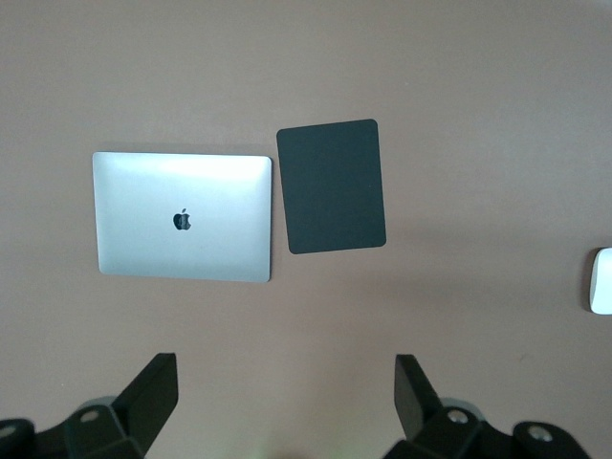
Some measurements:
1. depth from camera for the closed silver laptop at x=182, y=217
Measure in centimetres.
62.2 cm
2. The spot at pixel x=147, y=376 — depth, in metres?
0.128 m
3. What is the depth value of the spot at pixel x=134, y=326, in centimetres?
66.4 cm
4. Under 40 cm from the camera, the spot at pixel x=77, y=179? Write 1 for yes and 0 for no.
0
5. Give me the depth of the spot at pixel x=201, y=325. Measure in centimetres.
65.8 cm
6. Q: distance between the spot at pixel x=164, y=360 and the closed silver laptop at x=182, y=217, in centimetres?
51.2 cm
